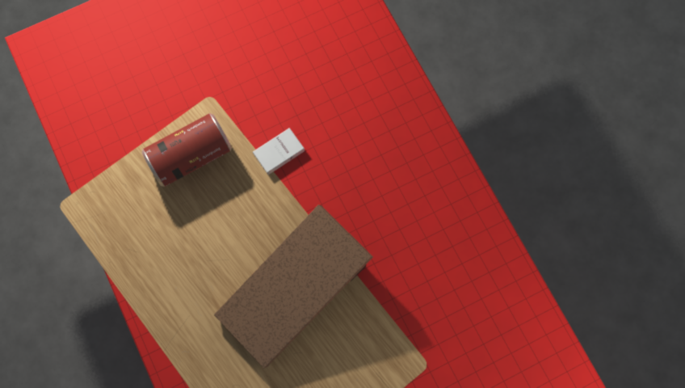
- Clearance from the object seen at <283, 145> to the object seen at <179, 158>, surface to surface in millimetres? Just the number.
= 33
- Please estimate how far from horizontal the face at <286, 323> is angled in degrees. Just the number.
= 15
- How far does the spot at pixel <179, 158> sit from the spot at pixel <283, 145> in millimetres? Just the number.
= 162
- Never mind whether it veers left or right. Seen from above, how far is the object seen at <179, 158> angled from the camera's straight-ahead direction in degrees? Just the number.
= 60
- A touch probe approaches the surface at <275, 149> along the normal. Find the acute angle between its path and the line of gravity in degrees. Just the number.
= 0
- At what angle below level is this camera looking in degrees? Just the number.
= 75
